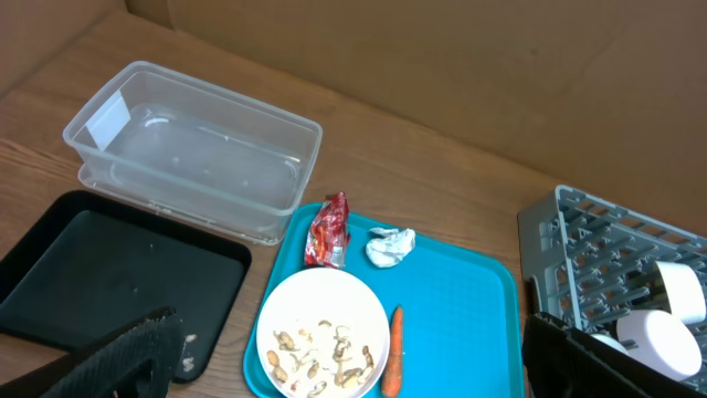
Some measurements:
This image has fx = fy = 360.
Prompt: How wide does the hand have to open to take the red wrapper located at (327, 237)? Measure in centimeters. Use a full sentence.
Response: The red wrapper located at (327, 237) measures 5.7 cm across.

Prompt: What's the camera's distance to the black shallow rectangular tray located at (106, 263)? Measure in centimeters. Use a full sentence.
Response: From the lens, the black shallow rectangular tray located at (106, 263) is about 47.7 cm away.

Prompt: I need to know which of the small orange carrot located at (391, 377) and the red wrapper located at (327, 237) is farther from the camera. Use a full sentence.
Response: Comparing the small orange carrot located at (391, 377) with the red wrapper located at (327, 237), the object at greater depth is the red wrapper.

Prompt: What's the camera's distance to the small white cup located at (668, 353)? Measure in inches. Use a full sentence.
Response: The distance between the lens and the small white cup located at (668, 353) is 21.6 in.

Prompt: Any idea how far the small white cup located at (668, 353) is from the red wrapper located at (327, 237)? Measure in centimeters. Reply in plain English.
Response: Straight-line distance, the small white cup located at (668, 353) to the red wrapper located at (327, 237): 55.7 cm.

